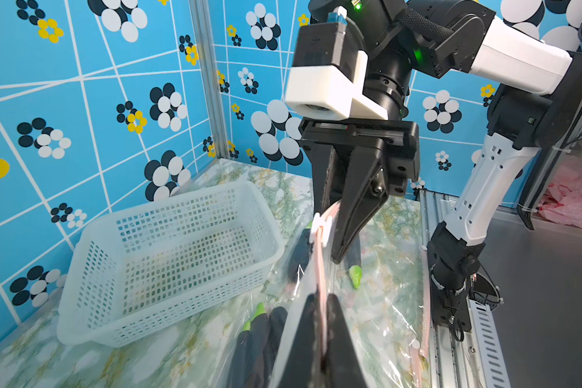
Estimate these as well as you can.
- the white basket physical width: 25.7 cm
